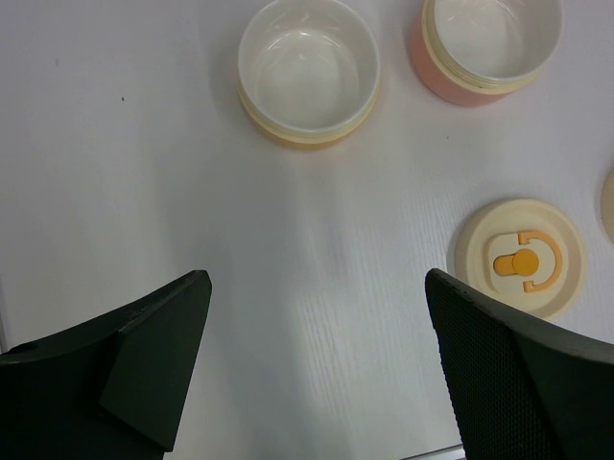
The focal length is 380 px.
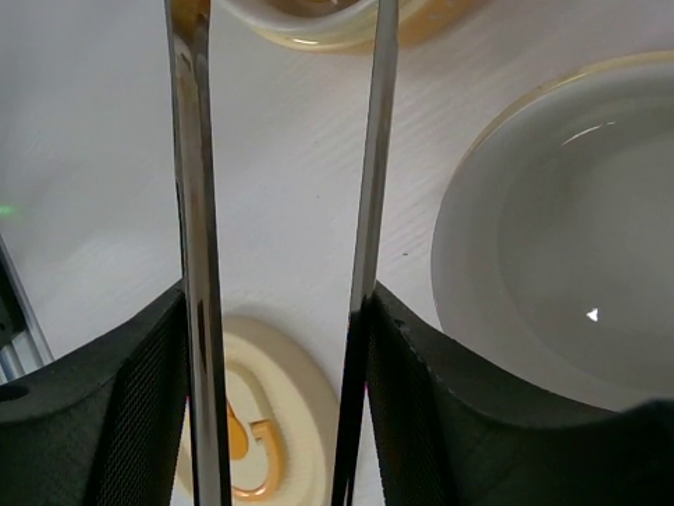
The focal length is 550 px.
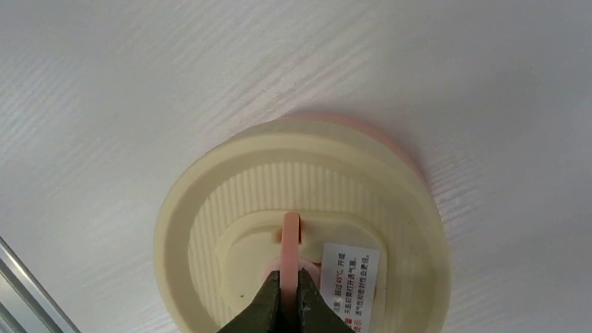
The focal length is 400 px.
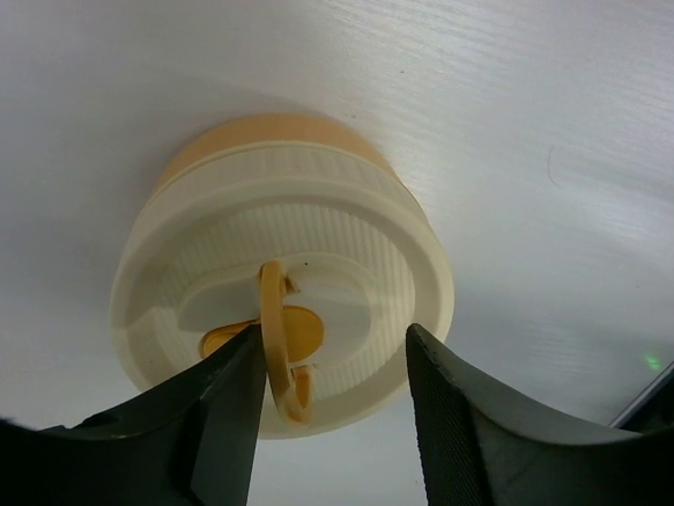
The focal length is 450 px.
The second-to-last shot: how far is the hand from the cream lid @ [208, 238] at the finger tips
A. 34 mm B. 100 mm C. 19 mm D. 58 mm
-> A. 34 mm
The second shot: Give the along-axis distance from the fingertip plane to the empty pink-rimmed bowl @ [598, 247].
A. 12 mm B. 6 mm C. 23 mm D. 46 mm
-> C. 23 mm
